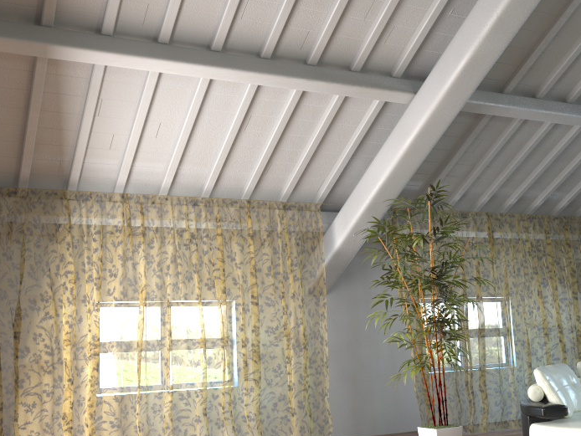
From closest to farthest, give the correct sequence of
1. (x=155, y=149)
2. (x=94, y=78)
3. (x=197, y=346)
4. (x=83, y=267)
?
(x=94, y=78) → (x=155, y=149) → (x=197, y=346) → (x=83, y=267)

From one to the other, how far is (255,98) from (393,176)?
59.4 inches

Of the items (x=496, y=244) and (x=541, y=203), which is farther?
(x=496, y=244)

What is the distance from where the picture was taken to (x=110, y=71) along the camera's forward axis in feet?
19.8

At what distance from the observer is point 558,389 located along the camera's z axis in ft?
19.2

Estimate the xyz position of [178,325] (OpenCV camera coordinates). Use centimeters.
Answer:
(-199, 193, 1338)

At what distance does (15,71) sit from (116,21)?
0.90m

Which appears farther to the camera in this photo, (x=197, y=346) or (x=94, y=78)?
(x=197, y=346)

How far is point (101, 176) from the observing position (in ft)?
23.1

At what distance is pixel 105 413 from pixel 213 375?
6.66ft

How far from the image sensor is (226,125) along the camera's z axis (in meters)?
6.84

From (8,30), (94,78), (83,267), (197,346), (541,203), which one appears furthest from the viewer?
(83,267)

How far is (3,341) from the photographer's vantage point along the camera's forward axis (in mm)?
14242

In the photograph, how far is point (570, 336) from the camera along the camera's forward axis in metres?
13.3

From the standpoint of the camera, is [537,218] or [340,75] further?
[537,218]

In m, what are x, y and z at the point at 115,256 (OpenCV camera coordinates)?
(-3.27, 0.72, 14.07)

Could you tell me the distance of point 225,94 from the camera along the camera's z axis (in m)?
6.53

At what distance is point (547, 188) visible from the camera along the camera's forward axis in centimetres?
896

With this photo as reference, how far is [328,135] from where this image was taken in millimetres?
7269

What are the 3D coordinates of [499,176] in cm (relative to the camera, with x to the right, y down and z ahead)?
(243, -48, 852)

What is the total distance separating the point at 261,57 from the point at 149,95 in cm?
99

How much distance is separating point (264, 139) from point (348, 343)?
9.58 ft

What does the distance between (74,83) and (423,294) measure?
11.9 feet
